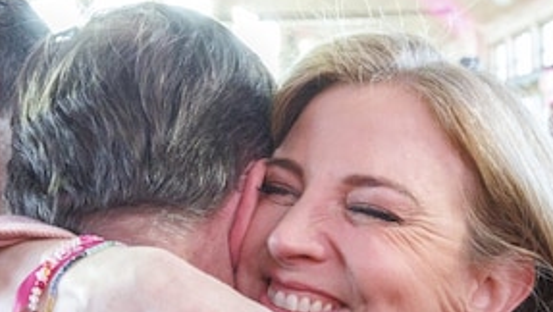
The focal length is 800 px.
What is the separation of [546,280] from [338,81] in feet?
1.26

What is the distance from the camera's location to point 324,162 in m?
1.00

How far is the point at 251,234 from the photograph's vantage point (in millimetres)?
1025

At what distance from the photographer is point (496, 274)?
3.50ft

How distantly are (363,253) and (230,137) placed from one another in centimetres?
21

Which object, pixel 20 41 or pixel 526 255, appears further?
pixel 20 41

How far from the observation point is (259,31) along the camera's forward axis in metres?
1.16

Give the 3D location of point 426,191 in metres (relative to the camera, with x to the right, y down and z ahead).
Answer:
(0.18, 0.04, 1.00)

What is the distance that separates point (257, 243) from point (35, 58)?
366mm

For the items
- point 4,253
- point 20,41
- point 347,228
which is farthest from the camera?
point 20,41

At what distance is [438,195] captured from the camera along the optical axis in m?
1.01

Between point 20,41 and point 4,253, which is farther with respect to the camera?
point 20,41

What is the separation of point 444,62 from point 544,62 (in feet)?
47.1

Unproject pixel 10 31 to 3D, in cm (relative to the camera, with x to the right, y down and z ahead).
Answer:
(-51, -24, 151)

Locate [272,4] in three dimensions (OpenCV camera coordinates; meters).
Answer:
(-0.10, -2.66, 14.48)

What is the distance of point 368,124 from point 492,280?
10.6 inches

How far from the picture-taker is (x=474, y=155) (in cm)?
103

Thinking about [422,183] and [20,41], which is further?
[20,41]

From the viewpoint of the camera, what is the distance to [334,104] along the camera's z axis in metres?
1.06

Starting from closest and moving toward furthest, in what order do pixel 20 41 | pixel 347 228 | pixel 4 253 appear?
1. pixel 4 253
2. pixel 347 228
3. pixel 20 41

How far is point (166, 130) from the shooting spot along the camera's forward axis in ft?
2.88

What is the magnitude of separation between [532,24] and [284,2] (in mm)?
4295

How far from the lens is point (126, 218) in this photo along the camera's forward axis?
2.88ft
